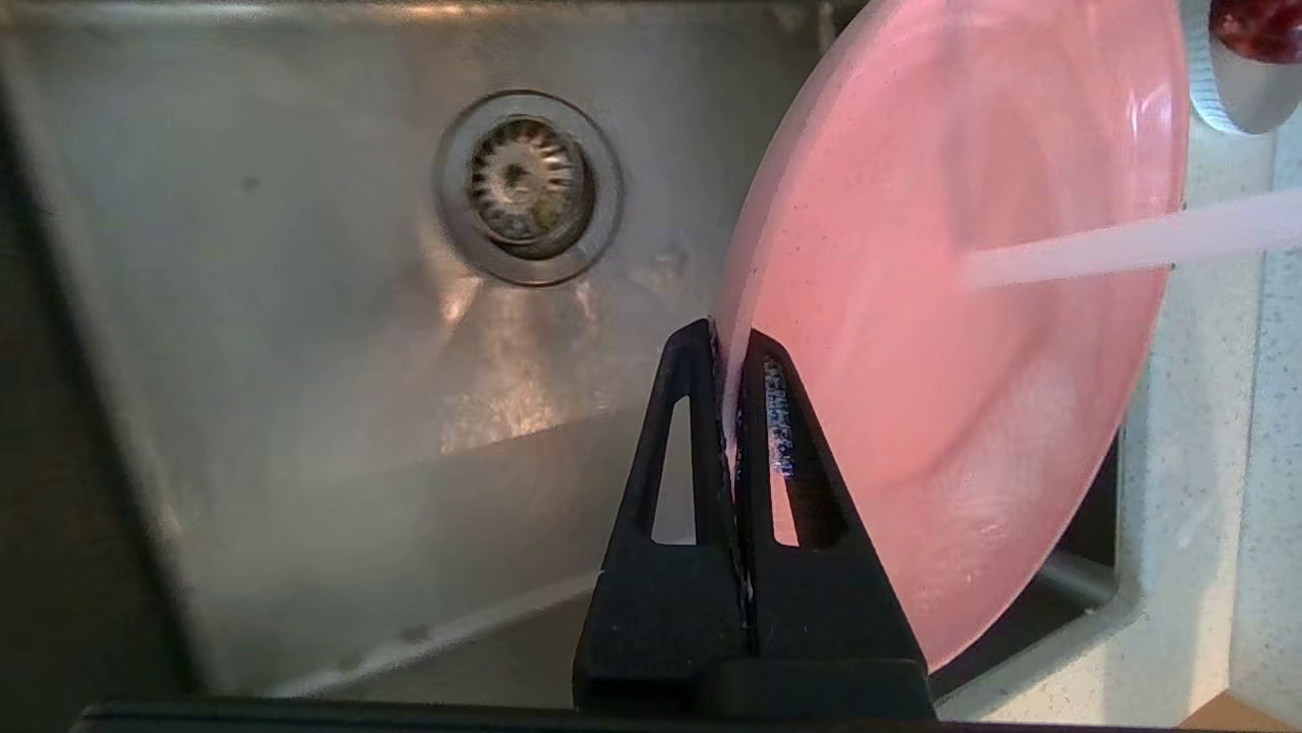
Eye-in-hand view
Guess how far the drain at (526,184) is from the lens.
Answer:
Approx. 420 mm.
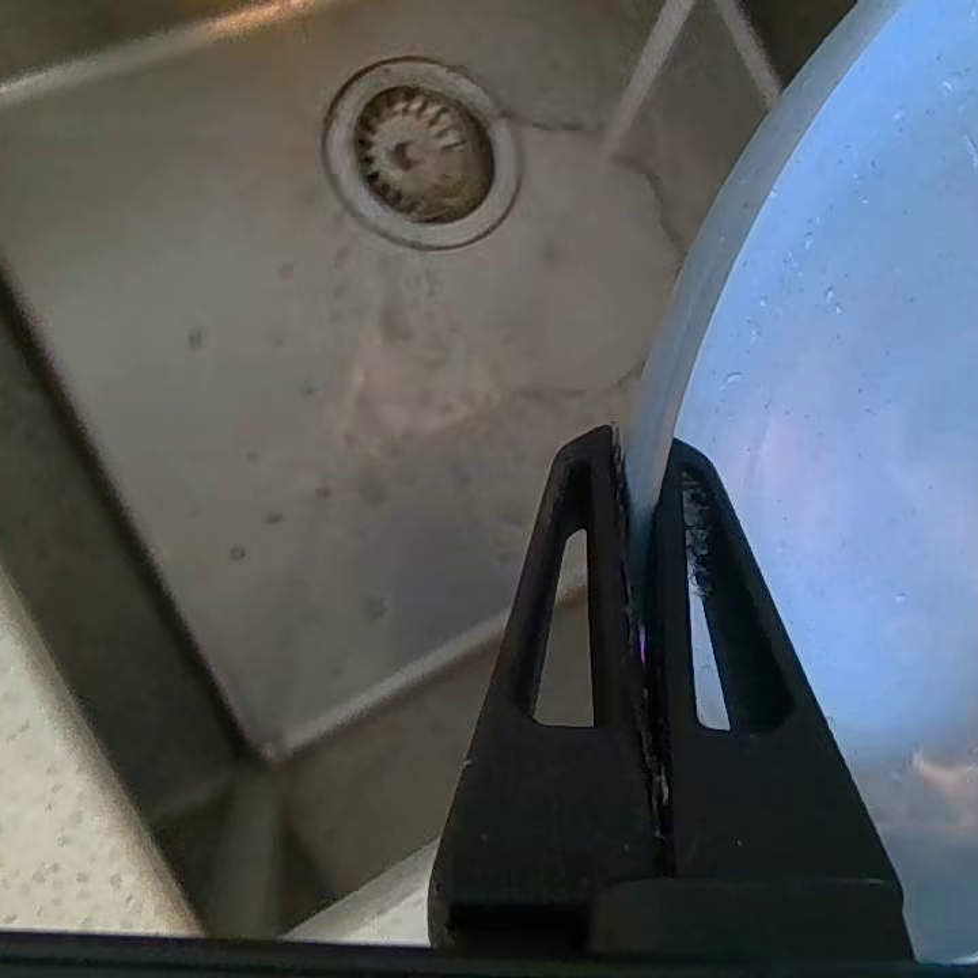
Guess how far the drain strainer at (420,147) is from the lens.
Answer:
Approx. 529 mm.
